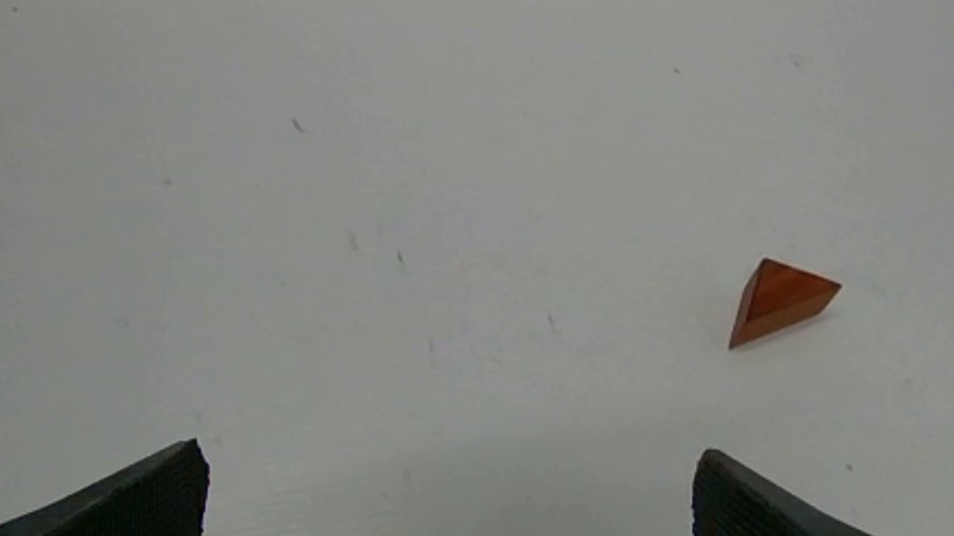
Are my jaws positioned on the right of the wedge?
No

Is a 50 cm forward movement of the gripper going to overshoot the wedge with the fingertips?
Yes

